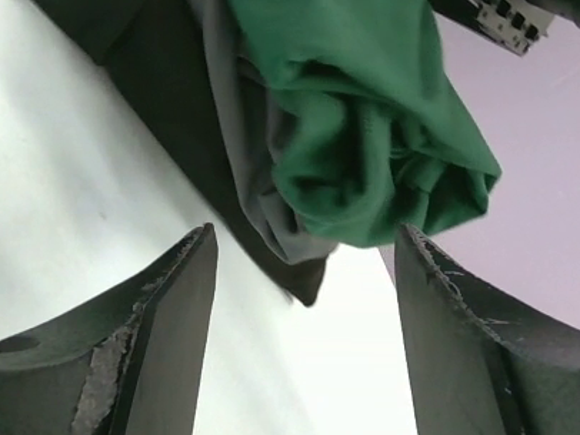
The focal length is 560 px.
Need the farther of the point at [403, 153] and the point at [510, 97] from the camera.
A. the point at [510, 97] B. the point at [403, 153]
A.
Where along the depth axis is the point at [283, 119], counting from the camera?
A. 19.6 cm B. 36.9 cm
A.
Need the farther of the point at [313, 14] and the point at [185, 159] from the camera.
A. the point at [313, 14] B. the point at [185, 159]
B.
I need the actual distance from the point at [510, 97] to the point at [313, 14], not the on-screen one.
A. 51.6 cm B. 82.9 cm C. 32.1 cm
C.
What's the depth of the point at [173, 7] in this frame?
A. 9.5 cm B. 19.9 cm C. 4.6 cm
B.
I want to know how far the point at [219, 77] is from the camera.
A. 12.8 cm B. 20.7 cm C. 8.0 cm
B.
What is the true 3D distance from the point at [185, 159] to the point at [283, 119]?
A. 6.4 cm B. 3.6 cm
A.
